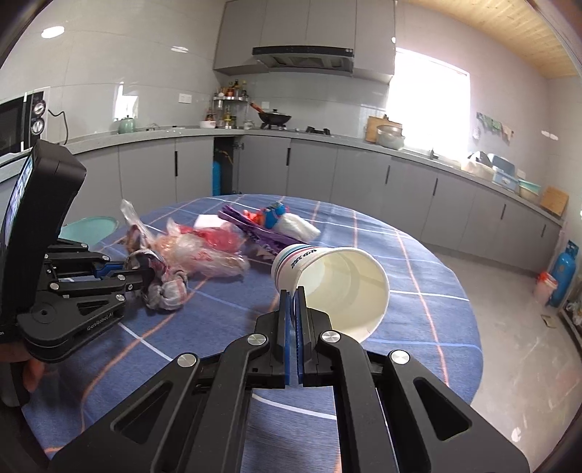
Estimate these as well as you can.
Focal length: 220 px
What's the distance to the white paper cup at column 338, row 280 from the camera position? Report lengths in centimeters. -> 17.2 cm
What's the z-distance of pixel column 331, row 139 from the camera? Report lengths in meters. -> 1.612 m
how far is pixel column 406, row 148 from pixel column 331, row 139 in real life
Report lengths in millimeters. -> 953 mm
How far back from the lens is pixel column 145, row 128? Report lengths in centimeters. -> 129.3 cm
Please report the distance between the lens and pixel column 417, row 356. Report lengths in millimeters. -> 165 mm
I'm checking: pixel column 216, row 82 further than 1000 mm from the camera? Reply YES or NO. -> YES
